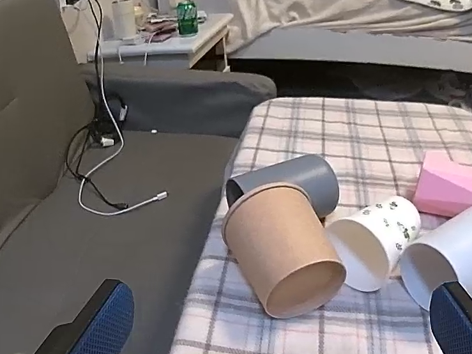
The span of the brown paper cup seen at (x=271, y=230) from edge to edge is 7.4 cm.
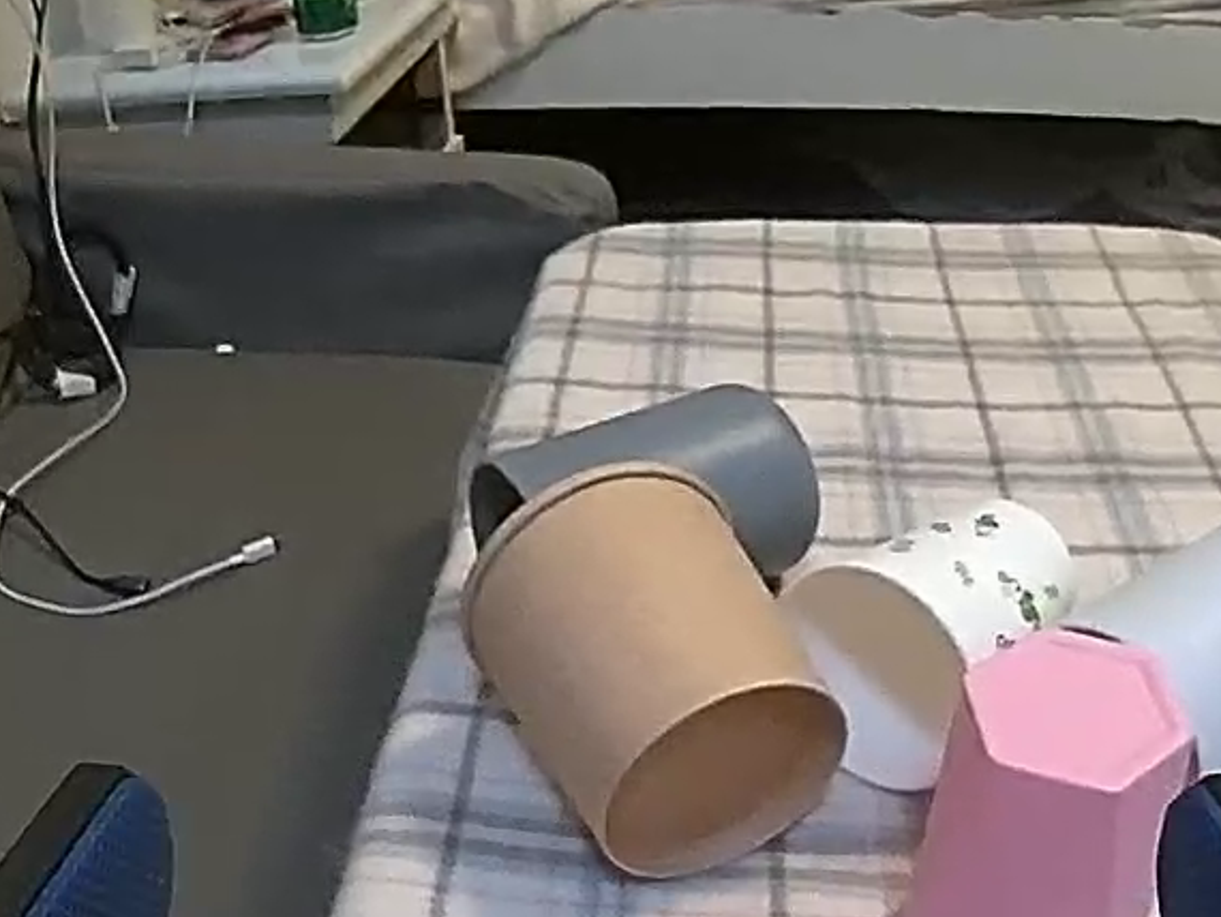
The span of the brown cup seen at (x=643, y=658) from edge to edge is 7.6 cm.
